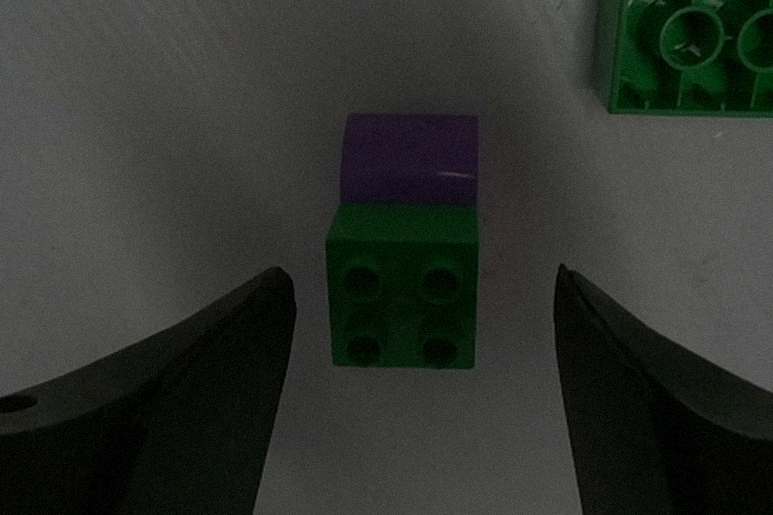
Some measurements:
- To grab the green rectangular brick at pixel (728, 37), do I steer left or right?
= right
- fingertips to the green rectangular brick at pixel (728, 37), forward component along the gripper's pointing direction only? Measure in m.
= 0.035
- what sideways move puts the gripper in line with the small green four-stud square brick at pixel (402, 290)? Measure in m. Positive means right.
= -0.004
